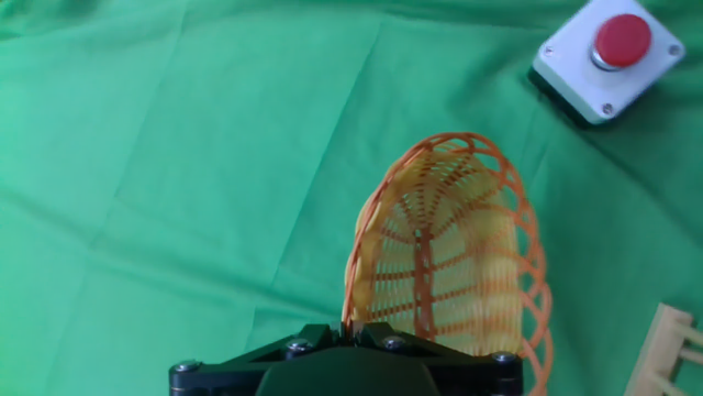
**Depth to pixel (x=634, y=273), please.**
40.7 cm

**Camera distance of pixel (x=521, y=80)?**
42.4 cm

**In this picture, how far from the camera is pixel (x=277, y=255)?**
46.2 cm

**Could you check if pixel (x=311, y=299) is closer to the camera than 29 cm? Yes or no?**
No

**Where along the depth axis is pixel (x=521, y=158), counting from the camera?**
42.4 cm

